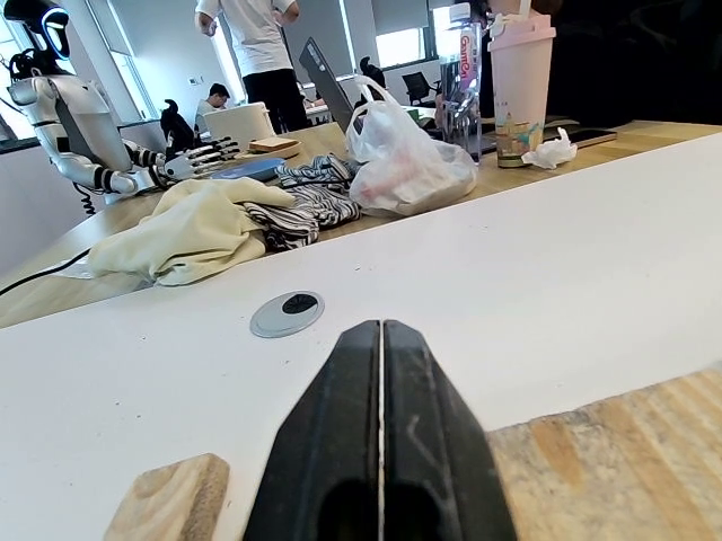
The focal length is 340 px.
Question: What's the z-distance of pixel (615,499) from the camera? Use cm.
Answer: about 10.6 centimetres

Question: Quick one: depth of pixel (520,96)? Use cm.
Answer: about 50.2 centimetres

Question: Under 9 centimetres from the camera, pixel (642,429)? Yes or no?
Answer: no

Question: What's the z-distance of pixel (196,327) from the camera? Use cm.
Answer: about 27.7 centimetres

